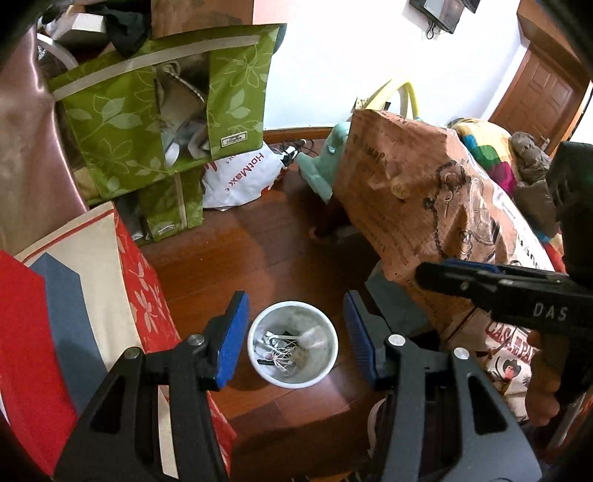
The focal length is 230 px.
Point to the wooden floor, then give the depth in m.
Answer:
(237,252), 0.700 m

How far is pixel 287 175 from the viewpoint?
0.96 meters

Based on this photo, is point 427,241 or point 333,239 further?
point 333,239

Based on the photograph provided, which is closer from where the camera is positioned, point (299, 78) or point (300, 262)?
point (300, 262)

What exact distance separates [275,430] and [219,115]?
0.74 meters

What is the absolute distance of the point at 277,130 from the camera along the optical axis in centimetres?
101.6

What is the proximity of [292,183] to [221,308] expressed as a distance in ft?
1.90

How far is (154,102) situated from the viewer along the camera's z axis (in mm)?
268

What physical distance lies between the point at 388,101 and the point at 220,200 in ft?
3.87

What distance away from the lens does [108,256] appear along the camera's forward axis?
0.890ft

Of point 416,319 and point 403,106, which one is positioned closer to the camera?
point 416,319

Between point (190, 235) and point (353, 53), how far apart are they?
3.492 feet

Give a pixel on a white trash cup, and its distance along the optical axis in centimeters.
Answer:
[293, 345], 57.0 centimeters

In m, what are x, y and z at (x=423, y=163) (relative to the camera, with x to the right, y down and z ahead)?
(0.246, -0.148, 0.379)

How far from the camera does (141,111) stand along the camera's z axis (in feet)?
0.86

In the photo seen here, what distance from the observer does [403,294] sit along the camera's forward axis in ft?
1.95

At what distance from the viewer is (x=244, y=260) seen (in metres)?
0.69

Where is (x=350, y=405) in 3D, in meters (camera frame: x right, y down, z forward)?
(0.151, 0.471, 0.508)

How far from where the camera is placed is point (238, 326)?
94 millimetres
